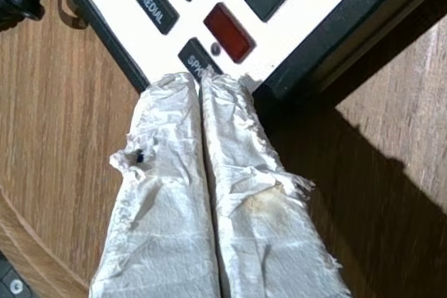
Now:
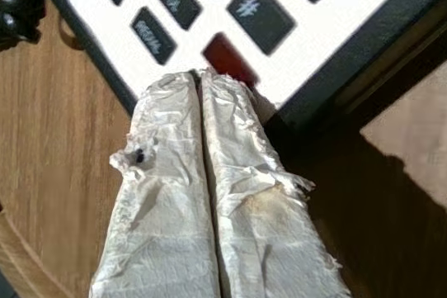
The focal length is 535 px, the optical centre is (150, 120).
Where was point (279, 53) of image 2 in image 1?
[275, 19]
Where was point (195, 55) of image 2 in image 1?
[196, 24]
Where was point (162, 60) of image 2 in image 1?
[164, 30]
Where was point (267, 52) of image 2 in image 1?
[264, 19]
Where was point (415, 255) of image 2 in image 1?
[393, 212]
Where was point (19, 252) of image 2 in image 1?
[14, 226]
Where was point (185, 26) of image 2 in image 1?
out of view
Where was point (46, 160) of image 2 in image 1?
[43, 136]
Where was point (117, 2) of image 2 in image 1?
out of view
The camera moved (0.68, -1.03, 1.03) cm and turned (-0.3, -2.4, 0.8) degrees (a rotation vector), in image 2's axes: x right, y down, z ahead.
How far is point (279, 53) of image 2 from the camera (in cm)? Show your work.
Match in image 1: (275, 19)
Lens distortion: small
Without the rotation = (275, 19) rotated by (0.3, 2.4, -0.8) degrees = (298, 13)
Parallax in y = 13 - 53 = -40 px
Pixels from centre = 13 - 120 = -107 px
Depth = (focal length * move down - pixels from centre * move ahead) / parallax = (535 * (-1.03) - (-107) * 1.03) / (-40) = (-551.05 - (-110.21)) / (-40) = -440.84 / (-40) = 11.0 cm
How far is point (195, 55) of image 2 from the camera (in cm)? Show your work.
Match in image 1: (196, 24)
Lens distortion: small
Without the rotation = (196, 24) rotated by (0.3, 2.4, -0.8) degrees = (217, 20)
Parallax in y = 20 - 55 = -35 px
Pixels from centre = 20 - 120 = -100 px
Depth = (focal length * move down - pixels from centre * move ahead) / parallax = (535 * (-1.03) - (-100) * 1.03) / (-35) = (-551.05 - (-103)) / (-35) = -448.05 / (-35) = 12.8 cm
